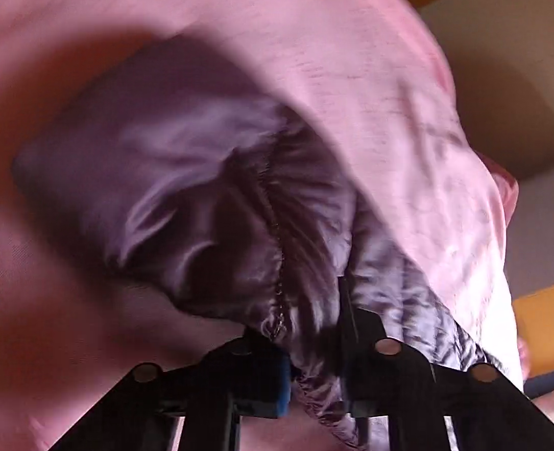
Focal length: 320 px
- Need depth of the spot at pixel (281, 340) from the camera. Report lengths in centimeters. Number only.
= 8.9
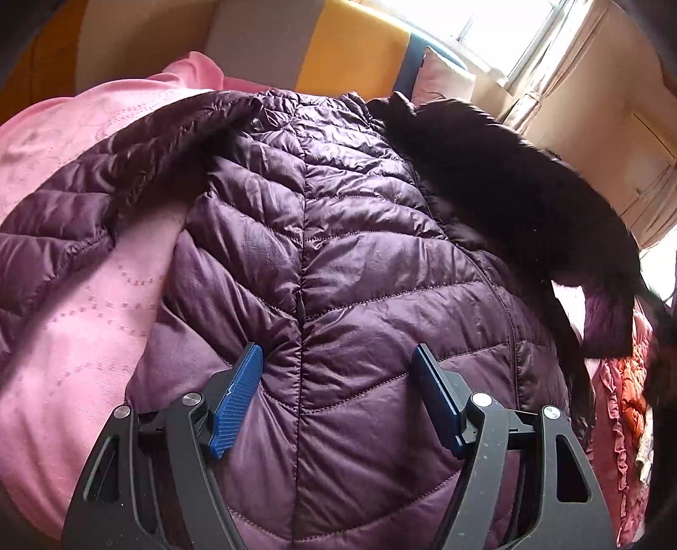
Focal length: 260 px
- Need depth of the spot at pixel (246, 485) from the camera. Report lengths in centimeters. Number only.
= 7.2
